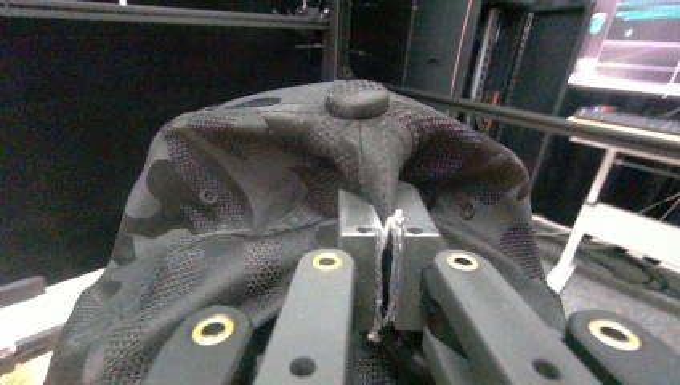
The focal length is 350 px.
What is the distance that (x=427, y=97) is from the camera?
1221 millimetres

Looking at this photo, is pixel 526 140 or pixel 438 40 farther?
pixel 526 140

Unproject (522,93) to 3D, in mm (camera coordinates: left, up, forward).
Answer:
(-960, 522, 1811)

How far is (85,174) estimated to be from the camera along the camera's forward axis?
3.334ft

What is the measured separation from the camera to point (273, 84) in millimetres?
1340

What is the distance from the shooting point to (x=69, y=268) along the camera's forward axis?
109.2cm

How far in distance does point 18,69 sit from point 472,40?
1.33 m

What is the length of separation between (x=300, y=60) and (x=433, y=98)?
549 millimetres

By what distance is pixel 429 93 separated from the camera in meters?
1.22

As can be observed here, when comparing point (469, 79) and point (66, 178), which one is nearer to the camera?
point (66, 178)

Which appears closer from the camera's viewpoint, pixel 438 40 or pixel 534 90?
pixel 438 40

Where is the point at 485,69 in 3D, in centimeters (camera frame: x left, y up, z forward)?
(-80.1, 67.6, 189.4)

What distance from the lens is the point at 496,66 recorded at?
6.107ft

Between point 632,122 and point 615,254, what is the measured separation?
98.9cm

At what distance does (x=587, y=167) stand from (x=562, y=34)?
66.4 centimetres

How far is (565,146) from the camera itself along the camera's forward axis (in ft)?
5.89

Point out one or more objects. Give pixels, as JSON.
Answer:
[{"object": "crown button", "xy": [358, 100]}]

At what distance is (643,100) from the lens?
1245mm
